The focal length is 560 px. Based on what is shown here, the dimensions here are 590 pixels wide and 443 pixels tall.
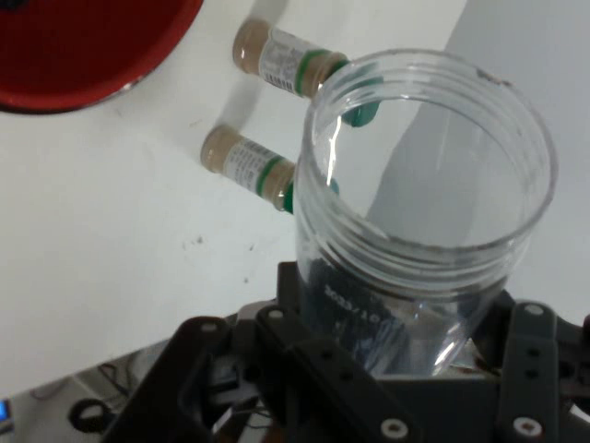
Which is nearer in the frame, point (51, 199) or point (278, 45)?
point (51, 199)

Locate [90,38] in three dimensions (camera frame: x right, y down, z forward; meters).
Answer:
(-0.090, -0.080, 0.247)

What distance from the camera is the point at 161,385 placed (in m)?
0.113

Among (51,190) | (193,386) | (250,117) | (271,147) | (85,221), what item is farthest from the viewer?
(271,147)

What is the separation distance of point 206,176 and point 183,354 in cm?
32.4

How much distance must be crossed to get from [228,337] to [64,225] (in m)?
0.239

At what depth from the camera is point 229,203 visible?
0.487 meters

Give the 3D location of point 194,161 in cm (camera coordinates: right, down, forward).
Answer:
(-7.6, -4.4, 41.5)

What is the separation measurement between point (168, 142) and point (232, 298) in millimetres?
247

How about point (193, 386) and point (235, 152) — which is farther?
point (235, 152)

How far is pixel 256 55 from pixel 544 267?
2.170ft

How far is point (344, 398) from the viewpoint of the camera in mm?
99

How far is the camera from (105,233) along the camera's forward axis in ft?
1.225

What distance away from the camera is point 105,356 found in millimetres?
446

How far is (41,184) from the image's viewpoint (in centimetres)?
31.2

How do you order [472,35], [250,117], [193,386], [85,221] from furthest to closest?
1. [472,35]
2. [250,117]
3. [85,221]
4. [193,386]

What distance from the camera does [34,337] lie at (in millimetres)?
367

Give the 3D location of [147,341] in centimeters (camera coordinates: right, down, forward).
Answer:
(-12.9, 10.5, 48.9)

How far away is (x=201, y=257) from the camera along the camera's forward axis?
49.2cm

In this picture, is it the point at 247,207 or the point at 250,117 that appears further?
the point at 247,207

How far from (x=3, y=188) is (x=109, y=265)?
0.374 feet

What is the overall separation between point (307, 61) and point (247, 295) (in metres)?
0.318

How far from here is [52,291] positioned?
35.9 centimetres
